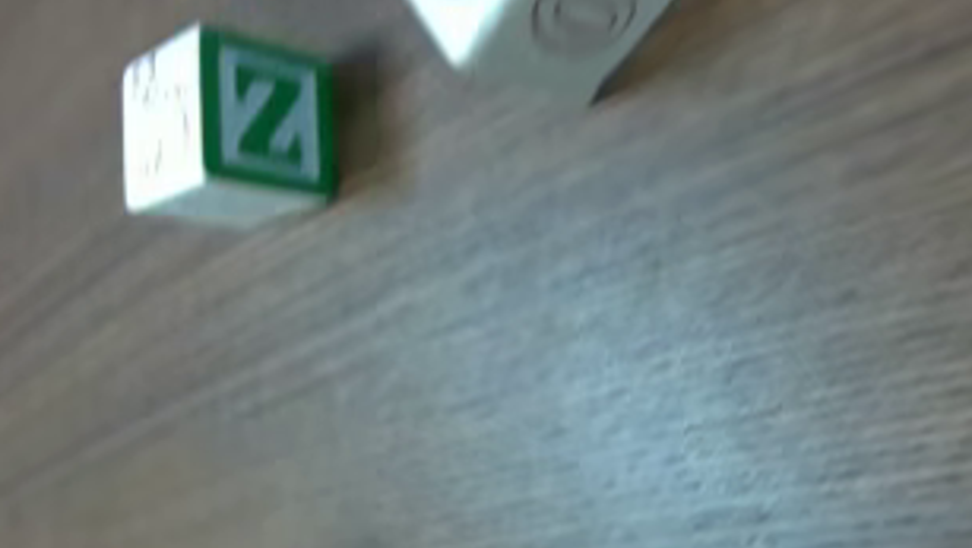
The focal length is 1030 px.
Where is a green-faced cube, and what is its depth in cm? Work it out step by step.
Pixel: (223, 93)
Edges: (125, 126), (330, 126)
Apparent size = 330 - 125 = 205 px
True size ~ 4.0 cm
Distance = focal length * true size / apparent size = 1030 * 4.0 / 205 = 20.1 cm
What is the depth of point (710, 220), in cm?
15.3
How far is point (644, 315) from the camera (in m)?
0.161
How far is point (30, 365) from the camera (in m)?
0.311
